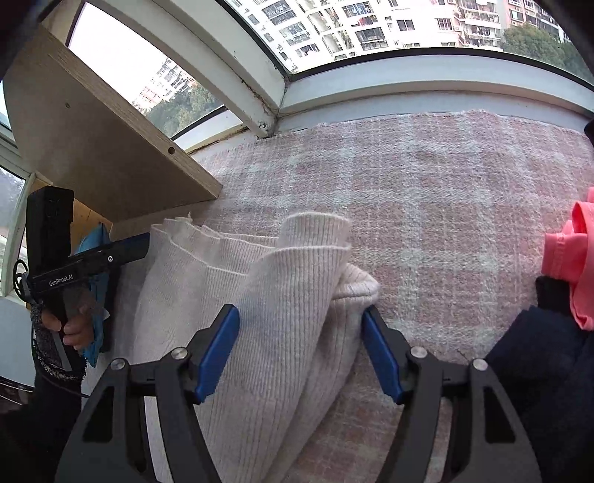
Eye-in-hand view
Input: what depth is the white sweater at 267,297 at
Output: That's 11.8cm.
Input: Find the distance between point 267,272 and the camera.
Output: It's roughly 12.4cm from the lens.
Input: what's the real distance the white sweater at 267,297 to point 267,272
Output: Estimated: 1.4cm.
Input: What depth does the camera see point 349,263 at?
Output: I'd estimate 12.9cm.
Input: Quick check: how far is point 405,217 from point 421,263?
Output: Close to 3.1cm.
Input: How far away does point 405,328 sit from the point where this was shot?
Output: I'd estimate 11.0cm.
Input: Find the real distance, not the image one, between point 340,433 and point 489,231.
Output: 15.0cm
Input: Point 405,217 closer than 6cm to the lens? Write 1 for yes and 0 for no.
Output: 0
